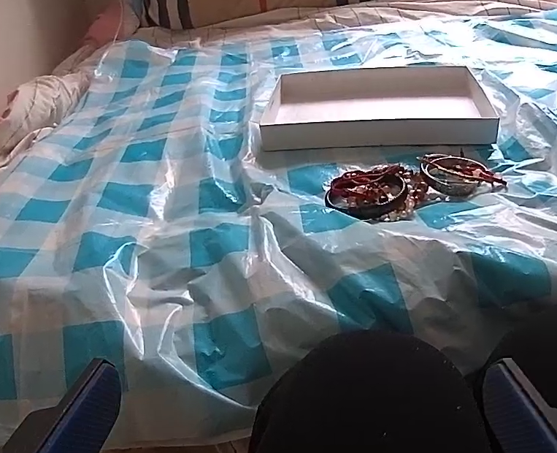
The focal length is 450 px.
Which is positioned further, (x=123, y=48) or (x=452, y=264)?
(x=123, y=48)

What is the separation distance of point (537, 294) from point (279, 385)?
19.0 cm

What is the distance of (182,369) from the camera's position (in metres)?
0.311

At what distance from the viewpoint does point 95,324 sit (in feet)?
1.058

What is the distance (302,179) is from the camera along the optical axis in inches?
19.19

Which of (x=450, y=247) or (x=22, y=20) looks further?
(x=22, y=20)

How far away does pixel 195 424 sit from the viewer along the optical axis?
0.301 m

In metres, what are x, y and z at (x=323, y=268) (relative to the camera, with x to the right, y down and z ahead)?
(0.033, 0.031, 0.331)

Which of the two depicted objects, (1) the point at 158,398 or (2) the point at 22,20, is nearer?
(1) the point at 158,398

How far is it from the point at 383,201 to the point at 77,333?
0.964 ft

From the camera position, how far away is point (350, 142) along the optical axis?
0.525 meters

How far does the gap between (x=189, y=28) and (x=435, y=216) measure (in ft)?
3.360

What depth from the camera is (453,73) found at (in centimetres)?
61.4

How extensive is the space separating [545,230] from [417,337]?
0.498 ft

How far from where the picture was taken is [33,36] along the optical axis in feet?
3.361

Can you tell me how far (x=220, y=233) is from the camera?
0.399 m

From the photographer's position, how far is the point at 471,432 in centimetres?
18.9

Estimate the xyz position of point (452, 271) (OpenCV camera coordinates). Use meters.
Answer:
(0.119, 0.031, 0.292)

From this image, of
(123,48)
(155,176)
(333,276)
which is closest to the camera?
(333,276)

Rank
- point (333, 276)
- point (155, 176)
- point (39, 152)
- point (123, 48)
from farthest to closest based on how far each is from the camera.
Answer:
point (123, 48)
point (39, 152)
point (155, 176)
point (333, 276)

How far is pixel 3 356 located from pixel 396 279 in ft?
1.068

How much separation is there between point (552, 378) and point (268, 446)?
0.541 feet

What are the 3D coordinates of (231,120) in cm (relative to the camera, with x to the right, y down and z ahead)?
(-7.1, -15.6, 65.1)
